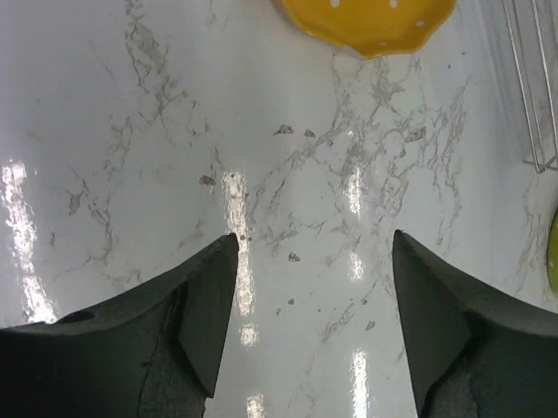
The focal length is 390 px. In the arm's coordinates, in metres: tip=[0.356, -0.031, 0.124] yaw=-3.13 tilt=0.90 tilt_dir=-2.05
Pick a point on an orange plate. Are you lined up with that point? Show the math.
Orange plate: pixel (377, 4)
Going straight down, the gripper lands at: (221, 204)
Offset right in the image ≈ 0.116 m
Offset up in the image ≈ 0.139 m
Image right, in the arm's axes = (cos(yaw), sin(yaw)) = (cos(-3.13), sin(-3.13)) = (-1.000, -0.012)
Image up, in the arm's axes = (-sin(yaw), cos(yaw)) = (0.012, -1.000)
Move = offset right × image right + offset up × image up = 0.116 × (-1.000, -0.012) + 0.139 × (0.012, -1.000) = (-0.114, -0.140) m
New position = tip + move = (0.356, -0.031) + (-0.114, -0.140) = (0.242, -0.171) m
Length of the move = √((-0.114)² + (-0.140)²) = 0.181 m
Lined up (within 0.02 m)? 0.181 ≥ 0.02, so no
